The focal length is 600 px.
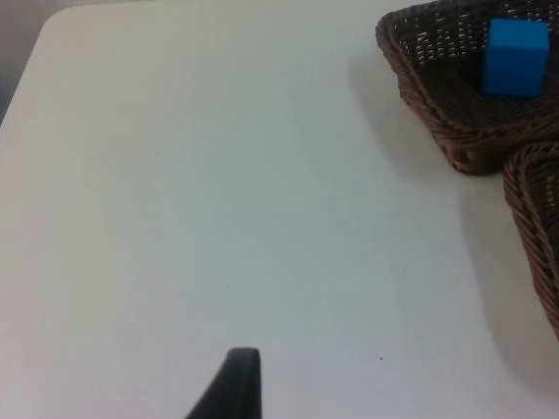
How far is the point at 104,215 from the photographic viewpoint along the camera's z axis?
529mm

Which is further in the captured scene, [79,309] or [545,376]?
[79,309]

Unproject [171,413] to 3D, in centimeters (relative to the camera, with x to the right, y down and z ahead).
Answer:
(-7.3, 13.8, 40.7)

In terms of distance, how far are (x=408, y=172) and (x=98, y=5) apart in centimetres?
46.0

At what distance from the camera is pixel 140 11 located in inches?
29.21

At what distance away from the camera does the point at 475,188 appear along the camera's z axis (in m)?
0.516

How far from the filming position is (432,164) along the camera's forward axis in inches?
21.21

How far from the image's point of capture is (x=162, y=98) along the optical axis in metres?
0.630

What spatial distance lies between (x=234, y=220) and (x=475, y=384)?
0.229 metres

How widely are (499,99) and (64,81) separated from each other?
44.8 centimetres

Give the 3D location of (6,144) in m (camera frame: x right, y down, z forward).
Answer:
(-0.269, -0.064, 0.600)

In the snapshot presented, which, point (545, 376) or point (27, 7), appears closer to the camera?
point (545, 376)

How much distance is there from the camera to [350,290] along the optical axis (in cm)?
45.9

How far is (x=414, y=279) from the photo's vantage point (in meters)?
0.462

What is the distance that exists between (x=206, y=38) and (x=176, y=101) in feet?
0.366

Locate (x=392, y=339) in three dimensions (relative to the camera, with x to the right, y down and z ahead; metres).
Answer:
(0.081, 0.093, 0.431)

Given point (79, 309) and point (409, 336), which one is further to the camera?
point (79, 309)

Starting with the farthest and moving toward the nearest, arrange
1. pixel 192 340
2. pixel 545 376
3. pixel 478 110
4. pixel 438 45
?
1. pixel 438 45
2. pixel 478 110
3. pixel 192 340
4. pixel 545 376

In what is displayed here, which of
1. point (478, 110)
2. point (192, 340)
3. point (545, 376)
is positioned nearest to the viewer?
point (545, 376)

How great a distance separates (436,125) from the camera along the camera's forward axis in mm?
471

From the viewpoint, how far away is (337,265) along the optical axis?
47.6cm

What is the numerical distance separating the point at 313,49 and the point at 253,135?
0.481 ft

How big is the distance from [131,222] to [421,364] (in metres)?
0.268
